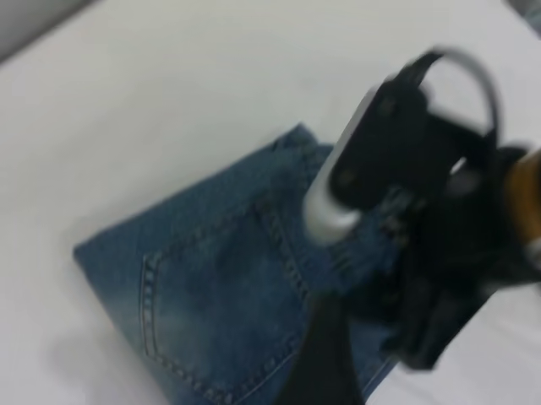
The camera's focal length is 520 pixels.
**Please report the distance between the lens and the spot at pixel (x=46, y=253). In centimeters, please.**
Estimated at 37.4 cm.

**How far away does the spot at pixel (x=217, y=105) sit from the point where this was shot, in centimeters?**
Close to 46.1 cm.

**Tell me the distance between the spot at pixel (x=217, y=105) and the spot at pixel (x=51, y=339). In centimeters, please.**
They're about 23.3 cm apart.

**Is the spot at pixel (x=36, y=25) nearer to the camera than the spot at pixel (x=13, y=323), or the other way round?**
It's the spot at pixel (x=13, y=323).

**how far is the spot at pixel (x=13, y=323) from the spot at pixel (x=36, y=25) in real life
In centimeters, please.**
Roughly 25.6 cm in a straight line.

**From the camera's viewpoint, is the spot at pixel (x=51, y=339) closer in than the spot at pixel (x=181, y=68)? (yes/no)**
yes

